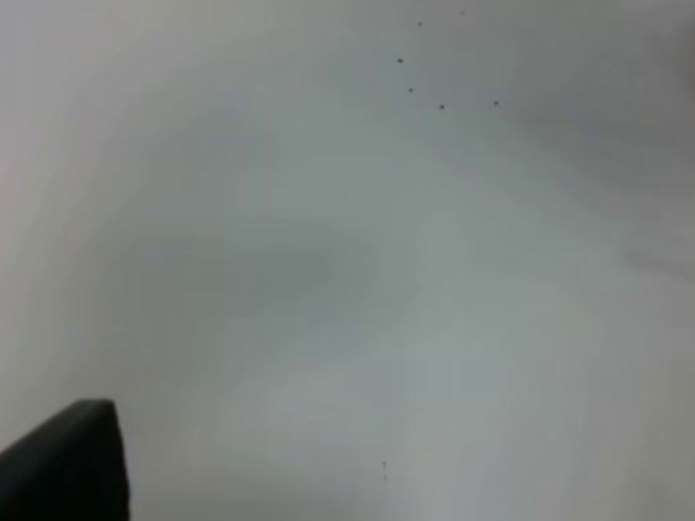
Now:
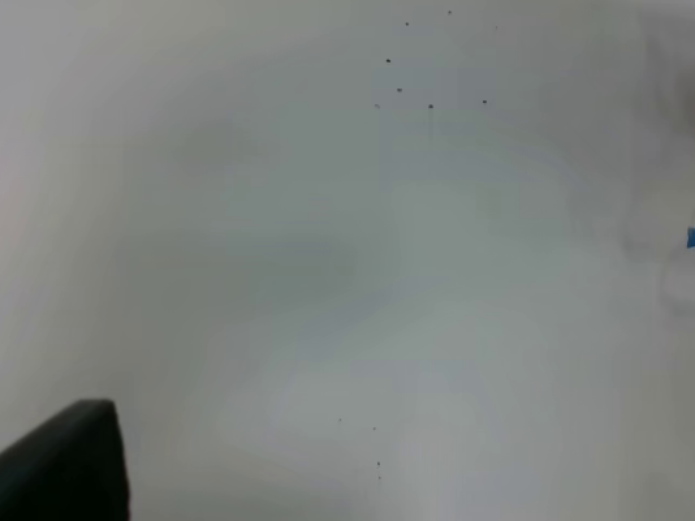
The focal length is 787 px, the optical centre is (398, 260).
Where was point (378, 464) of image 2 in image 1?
[381, 464]
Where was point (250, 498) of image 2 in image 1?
[253, 495]
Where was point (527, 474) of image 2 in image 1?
[532, 478]
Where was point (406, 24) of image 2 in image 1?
[419, 23]
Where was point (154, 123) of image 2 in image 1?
[165, 118]
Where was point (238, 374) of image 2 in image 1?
[244, 371]
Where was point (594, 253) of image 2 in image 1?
[603, 257]
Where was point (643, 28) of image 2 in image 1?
[657, 31]
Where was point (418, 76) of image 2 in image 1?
[430, 76]
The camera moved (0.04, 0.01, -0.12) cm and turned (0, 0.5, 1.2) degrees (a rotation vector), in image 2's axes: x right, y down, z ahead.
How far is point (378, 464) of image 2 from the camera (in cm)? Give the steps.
Match in image 1: (381, 464)
Lens distortion: small
With the camera's turn undone = (381, 464) rotated by (0, -0.5, -1.2) degrees = (378, 464)
Parallax in x = 378 − 378 = 0 px, too small to triangulate
Estimated depth ≈ 36.5 cm
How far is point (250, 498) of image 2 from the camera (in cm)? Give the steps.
Match in image 1: (253, 495)
Lens distortion: small
With the camera's turn undone = (253, 495) rotated by (0, -0.5, -1.2) degrees = (251, 498)
Parallax in x = 251 − 250 = 1 px, too small to triangulate
Estimated depth ≈ 35.6 cm
